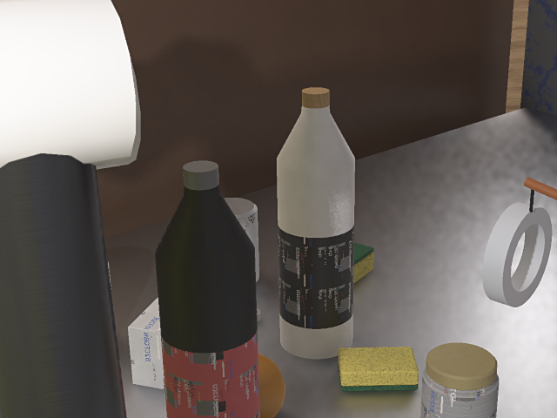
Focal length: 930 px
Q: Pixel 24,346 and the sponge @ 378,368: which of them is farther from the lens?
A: the sponge @ 378,368
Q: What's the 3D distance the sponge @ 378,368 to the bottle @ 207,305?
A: about 30cm
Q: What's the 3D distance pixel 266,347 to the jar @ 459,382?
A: about 31cm
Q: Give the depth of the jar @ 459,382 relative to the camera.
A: about 87cm
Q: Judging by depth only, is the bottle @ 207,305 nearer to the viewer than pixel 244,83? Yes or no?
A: yes
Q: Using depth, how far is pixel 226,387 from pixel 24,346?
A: about 31cm
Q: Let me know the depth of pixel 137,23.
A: about 144cm
